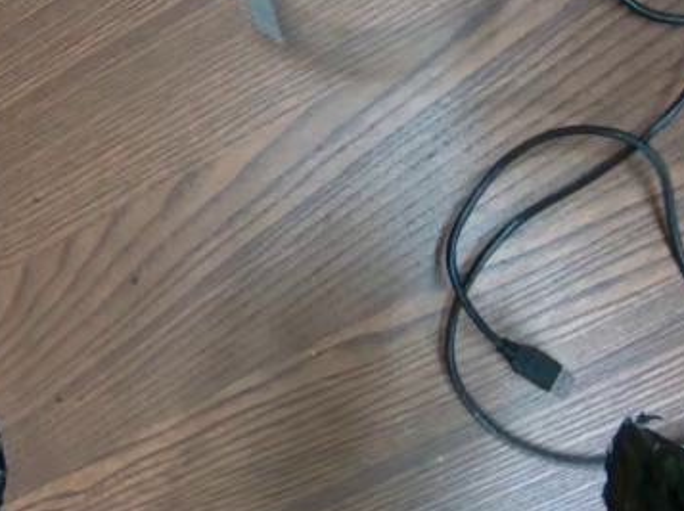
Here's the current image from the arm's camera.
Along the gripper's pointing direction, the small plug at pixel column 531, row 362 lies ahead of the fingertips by 189 mm.
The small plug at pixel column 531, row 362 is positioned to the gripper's right.
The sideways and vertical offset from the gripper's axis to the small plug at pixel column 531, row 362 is 113 mm right and 129 mm down.
